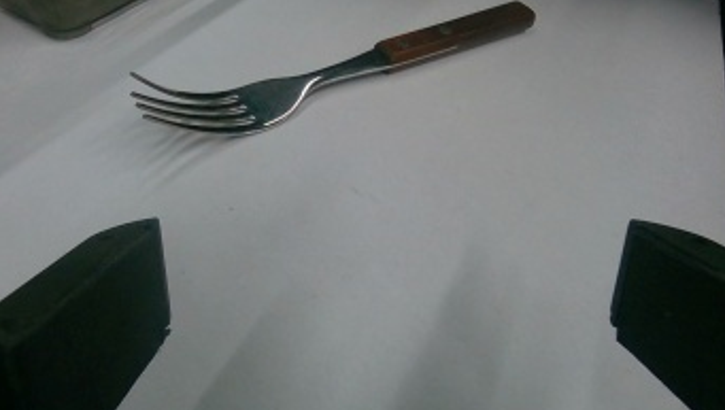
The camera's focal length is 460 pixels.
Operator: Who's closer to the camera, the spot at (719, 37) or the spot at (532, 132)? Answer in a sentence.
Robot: I'd say the spot at (532, 132).
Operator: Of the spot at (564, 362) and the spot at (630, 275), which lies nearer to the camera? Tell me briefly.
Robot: the spot at (630, 275)
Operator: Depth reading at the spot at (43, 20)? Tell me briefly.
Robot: Approximately 173 millimetres.
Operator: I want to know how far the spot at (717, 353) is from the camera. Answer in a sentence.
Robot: I'd say 64 millimetres.
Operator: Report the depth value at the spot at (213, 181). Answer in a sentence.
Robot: The depth is 151 millimetres.
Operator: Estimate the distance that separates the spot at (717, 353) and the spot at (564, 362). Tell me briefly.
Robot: Approximately 76 millimetres.
